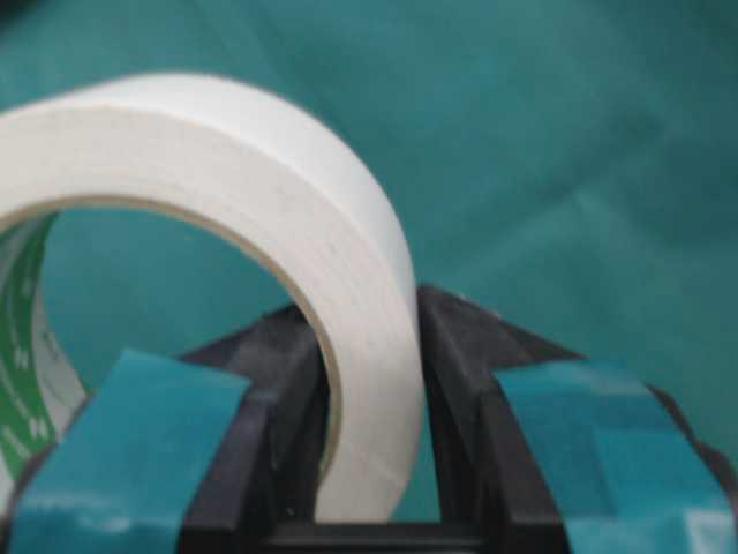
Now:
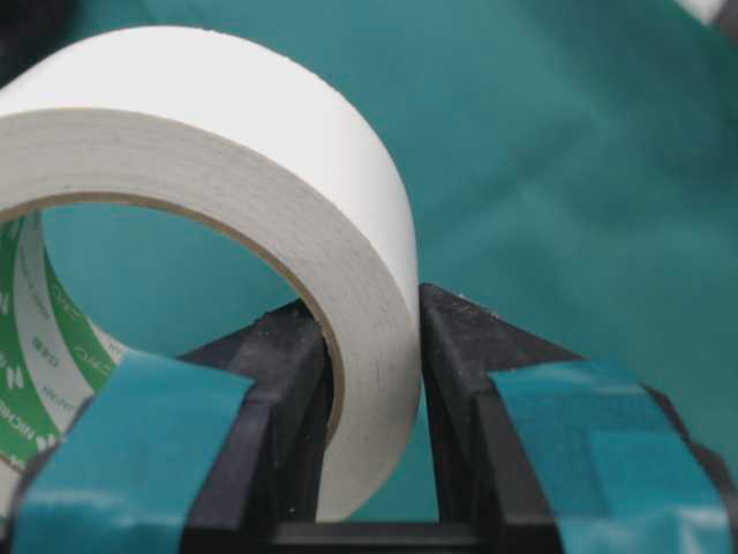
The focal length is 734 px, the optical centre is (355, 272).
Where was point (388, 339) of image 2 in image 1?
moved
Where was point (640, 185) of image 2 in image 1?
[673, 202]
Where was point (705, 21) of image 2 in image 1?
out of view
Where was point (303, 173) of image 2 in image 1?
moved
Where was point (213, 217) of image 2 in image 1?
moved
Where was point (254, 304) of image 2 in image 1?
[266, 301]
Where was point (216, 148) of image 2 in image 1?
moved
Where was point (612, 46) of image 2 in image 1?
[655, 48]
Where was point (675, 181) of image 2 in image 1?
[708, 201]
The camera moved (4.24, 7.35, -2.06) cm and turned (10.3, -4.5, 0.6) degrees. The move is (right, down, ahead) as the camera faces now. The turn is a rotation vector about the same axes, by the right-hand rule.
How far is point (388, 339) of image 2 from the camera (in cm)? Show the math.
Same point in image 1: it moved, so can't triangulate
Depth: about 12.6 cm
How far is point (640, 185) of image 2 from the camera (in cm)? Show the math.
Same point in image 1: (673, 202)
Lens distortion: small
With the camera's turn undone = (673, 202) rotated by (-10.3, 4.5, -0.6) degrees = (744, 330)
Shift in y = 330 - 185 = 145 px
Pixels from centre = 330 - 272 = 58 px
Depth = (focal length * move down - pixels from centre * move ahead) / shift = (734 * 7.35 - 58 * (-2.06)) / 145 = (5394.9 - (-119.48)) / 145 = 5514.38 / 145 = 38.0 cm
